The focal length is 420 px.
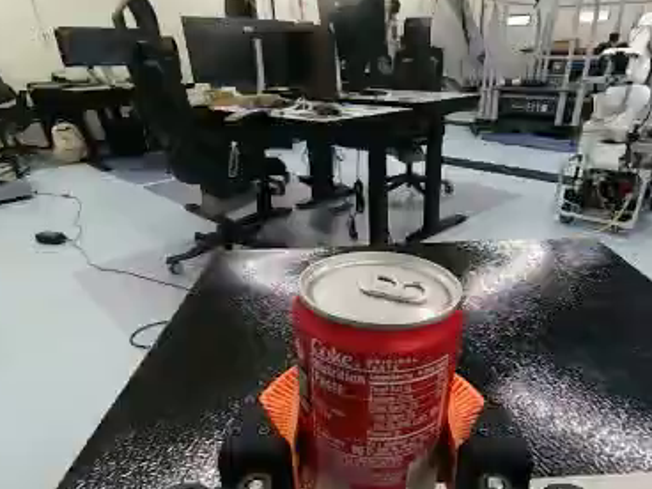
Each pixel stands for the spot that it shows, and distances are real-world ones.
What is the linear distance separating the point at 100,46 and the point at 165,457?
16.340ft

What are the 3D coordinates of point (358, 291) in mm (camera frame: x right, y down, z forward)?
(11, 16, 140)

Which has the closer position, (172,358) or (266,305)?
(172,358)

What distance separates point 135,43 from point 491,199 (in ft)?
8.341

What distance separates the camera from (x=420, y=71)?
8.927 ft

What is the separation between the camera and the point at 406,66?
269.2 cm

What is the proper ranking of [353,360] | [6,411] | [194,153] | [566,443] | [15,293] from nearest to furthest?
[353,360]
[566,443]
[6,411]
[194,153]
[15,293]

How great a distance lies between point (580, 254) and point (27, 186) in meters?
4.514

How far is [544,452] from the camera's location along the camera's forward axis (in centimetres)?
21.9

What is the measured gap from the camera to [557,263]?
0.446m

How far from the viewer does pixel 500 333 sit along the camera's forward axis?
13.14 inches

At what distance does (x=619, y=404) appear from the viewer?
246 mm

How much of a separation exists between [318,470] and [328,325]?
2.55 inches

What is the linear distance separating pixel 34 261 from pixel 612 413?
304.2 cm

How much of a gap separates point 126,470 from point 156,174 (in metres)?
4.604

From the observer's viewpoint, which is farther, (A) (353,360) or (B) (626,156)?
(B) (626,156)

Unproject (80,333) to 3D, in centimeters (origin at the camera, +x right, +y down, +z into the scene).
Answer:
(-102.9, 39.0, 185.5)

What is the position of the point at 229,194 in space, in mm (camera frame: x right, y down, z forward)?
(-429, -209, 2032)

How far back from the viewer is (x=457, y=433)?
13.5 cm

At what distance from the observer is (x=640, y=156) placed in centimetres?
250.6

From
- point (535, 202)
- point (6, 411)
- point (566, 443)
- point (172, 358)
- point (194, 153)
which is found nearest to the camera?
point (566, 443)

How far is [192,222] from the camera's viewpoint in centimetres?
311.8

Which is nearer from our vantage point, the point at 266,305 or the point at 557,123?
the point at 266,305
